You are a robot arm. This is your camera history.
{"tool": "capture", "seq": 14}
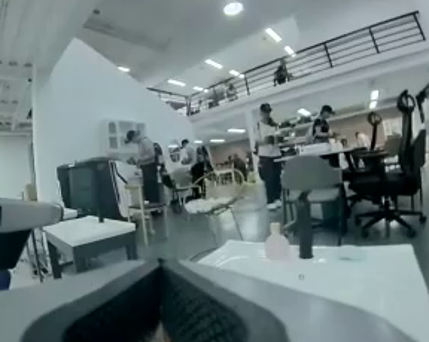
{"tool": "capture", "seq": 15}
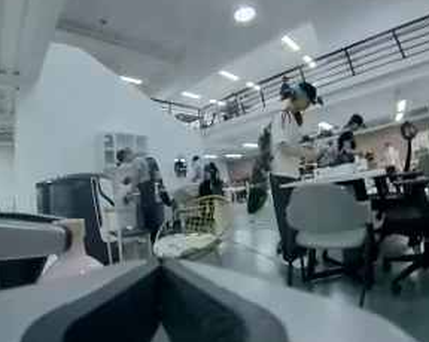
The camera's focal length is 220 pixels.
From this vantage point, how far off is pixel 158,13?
~5.13 m

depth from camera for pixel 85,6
~4.18 m

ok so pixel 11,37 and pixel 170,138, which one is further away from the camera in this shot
pixel 170,138

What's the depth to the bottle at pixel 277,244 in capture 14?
~0.71 m

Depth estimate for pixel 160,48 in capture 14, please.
~7.27 m

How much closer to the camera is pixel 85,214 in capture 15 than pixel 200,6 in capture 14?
3.49 m

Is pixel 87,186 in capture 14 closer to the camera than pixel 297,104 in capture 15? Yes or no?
no

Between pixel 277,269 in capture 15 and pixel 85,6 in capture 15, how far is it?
~6.63 m

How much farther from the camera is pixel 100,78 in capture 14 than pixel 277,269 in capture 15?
1.69 m

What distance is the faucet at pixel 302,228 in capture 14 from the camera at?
~0.68 m

